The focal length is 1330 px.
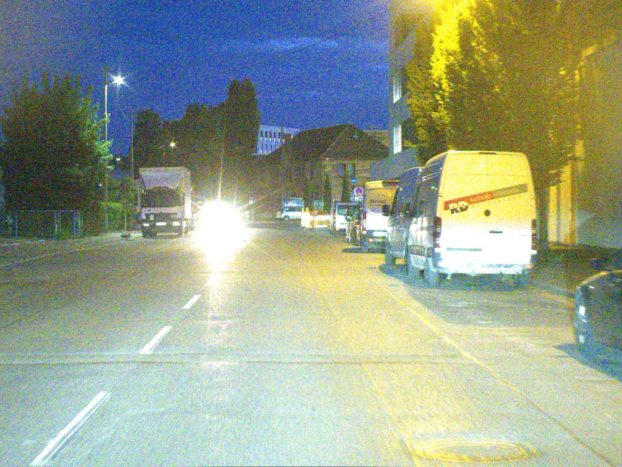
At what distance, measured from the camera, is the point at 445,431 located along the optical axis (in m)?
8.96

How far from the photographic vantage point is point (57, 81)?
2982 inches

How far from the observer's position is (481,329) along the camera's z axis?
666 inches

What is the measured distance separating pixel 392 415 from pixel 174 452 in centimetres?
211

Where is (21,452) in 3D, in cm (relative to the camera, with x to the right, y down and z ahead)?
(-175, 132, 804)

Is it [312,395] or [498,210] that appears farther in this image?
[498,210]

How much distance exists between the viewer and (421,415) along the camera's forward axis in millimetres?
9675

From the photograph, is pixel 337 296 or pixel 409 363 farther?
pixel 337 296

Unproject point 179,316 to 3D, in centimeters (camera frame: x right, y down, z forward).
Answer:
(-180, 112, 1812)

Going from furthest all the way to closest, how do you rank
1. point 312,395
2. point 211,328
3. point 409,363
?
point 211,328 > point 409,363 > point 312,395

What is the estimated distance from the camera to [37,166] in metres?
74.7

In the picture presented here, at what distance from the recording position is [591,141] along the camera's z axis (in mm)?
41705

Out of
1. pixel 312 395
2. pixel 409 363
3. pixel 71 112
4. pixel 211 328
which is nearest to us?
pixel 312 395

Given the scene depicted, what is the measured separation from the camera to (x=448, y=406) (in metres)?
10.1

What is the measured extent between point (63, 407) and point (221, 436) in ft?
5.74

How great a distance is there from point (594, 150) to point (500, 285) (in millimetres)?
16259

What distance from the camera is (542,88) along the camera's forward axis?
3758cm

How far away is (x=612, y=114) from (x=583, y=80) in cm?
347

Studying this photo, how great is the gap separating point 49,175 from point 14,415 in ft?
211

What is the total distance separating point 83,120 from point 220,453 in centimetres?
6926

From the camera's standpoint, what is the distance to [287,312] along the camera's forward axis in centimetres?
1888

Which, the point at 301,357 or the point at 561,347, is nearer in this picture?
the point at 301,357

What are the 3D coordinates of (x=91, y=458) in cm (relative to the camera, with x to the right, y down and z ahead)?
(-130, 133, 789)
